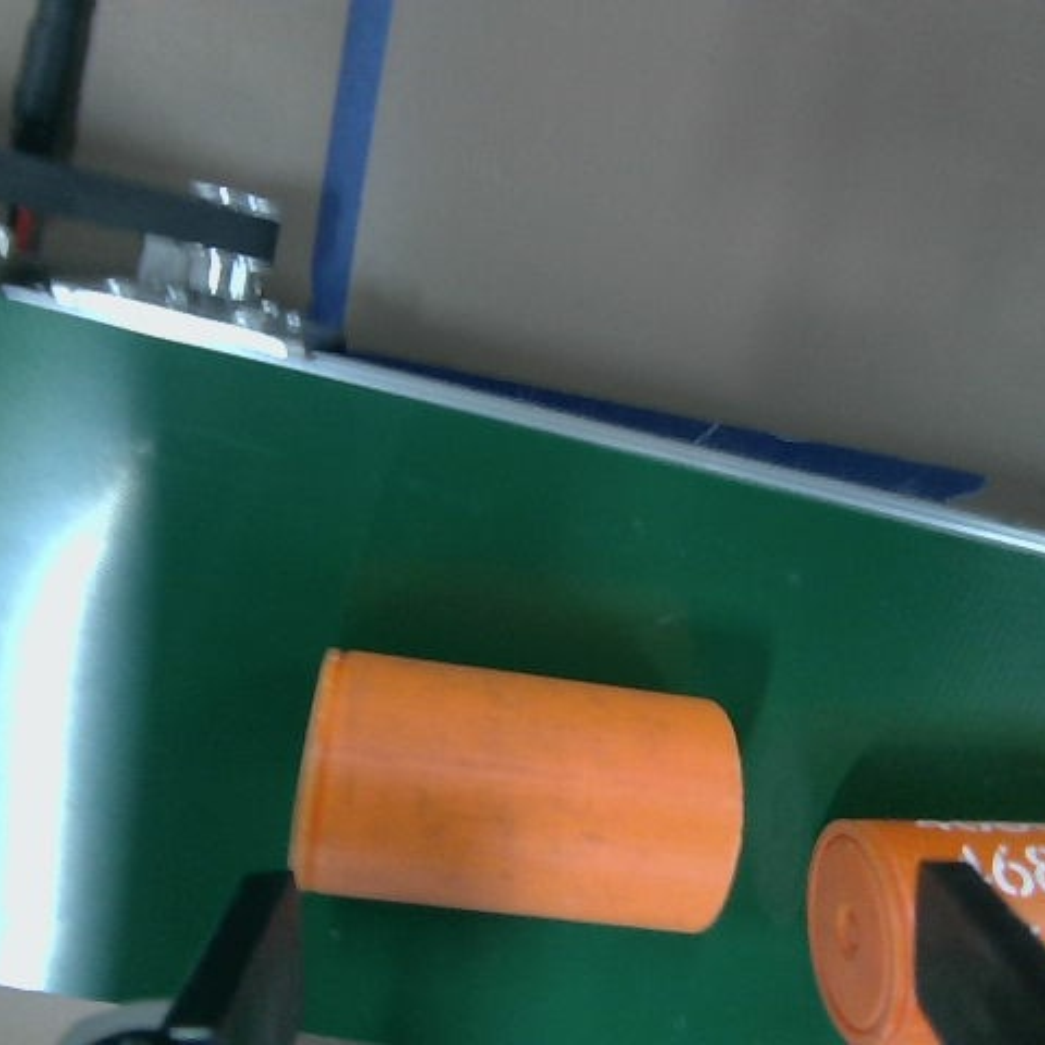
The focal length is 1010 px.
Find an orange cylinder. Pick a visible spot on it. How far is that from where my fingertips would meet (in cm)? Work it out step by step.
Where the fingertips would meet: pixel (598, 888), depth: about 16.0 cm
Orange cylinder: pixel (473, 789), depth: about 20.2 cm
Ahead = object depth - fingertip depth = 20.2 - 16.0 = 4.2 cm
Right of the fingertips: about -2.2 cm
Down from the fingertips: about -0.5 cm
Straight-line distance = sqrt(ahead^2 + right^2 + down^2) = sqrt(4.2^2 + (-2.2)^2 + (-0.5)^2) = 4.8 cm
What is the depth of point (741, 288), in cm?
29.5
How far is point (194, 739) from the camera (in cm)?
22.7
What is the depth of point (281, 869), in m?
0.24
